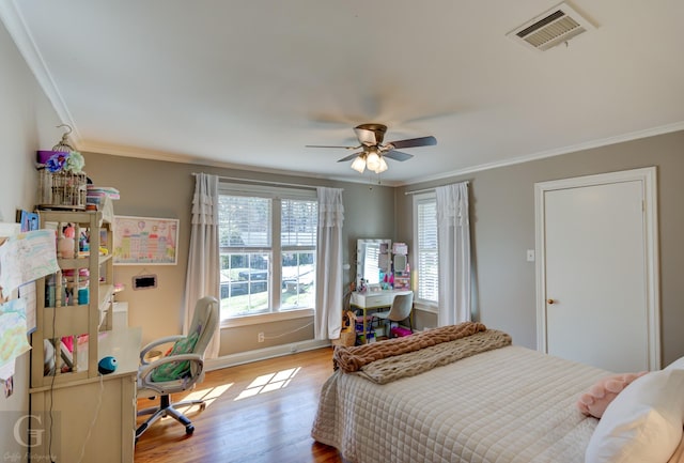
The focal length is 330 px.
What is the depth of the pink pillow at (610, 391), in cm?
162.4
